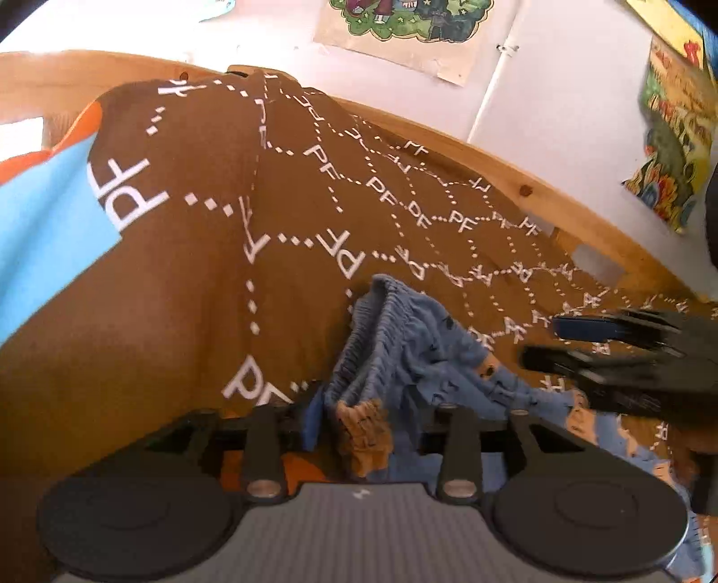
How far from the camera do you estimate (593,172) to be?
46.2cm

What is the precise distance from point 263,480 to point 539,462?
2.37 inches

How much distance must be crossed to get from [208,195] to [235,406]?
86 mm

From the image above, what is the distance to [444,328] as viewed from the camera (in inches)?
7.95

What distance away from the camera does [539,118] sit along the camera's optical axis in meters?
0.437

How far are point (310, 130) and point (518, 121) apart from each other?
0.409 m

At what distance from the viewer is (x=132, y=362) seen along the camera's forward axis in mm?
85

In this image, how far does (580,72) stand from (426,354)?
0.597m

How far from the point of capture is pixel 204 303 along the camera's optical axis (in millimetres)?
113

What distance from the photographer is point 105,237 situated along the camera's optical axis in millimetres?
83

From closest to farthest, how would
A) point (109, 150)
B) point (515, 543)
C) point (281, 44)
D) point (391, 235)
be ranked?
point (515, 543)
point (109, 150)
point (391, 235)
point (281, 44)

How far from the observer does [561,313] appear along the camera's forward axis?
38.6 cm

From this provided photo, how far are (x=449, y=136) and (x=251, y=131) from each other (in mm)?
374

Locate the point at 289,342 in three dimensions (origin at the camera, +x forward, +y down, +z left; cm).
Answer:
(15.5, 1.6, 3.5)

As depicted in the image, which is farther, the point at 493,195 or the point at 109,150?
the point at 493,195

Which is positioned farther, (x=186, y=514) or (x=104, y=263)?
(x=104, y=263)

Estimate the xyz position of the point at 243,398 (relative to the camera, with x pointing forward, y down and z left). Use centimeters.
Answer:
(12.4, 3.6, 4.8)

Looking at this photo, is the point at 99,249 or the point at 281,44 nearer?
the point at 99,249

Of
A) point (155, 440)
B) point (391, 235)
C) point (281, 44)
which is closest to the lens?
point (155, 440)

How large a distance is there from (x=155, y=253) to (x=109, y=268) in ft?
0.061

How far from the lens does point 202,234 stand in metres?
0.115

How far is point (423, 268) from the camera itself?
0.891 feet

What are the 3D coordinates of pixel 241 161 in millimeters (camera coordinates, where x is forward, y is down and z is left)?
(145, -73, 60)
